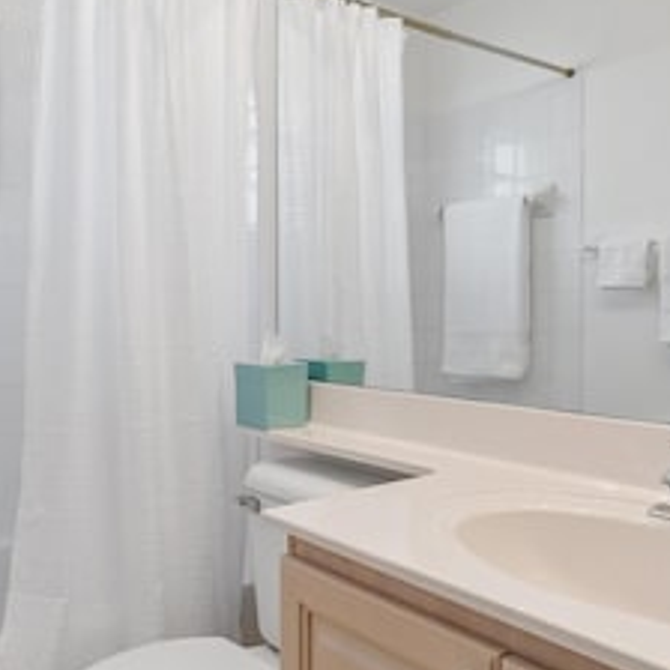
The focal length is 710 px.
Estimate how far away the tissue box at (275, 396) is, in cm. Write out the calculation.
Endpoints: (233, 396), (309, 396)
True span ≈ 16.7 cm
Apparent span = 309 − 233 = 76 px
Distance = focal length × true span / apparent span = 710 × 16.7 / 76 = 156.0 cm
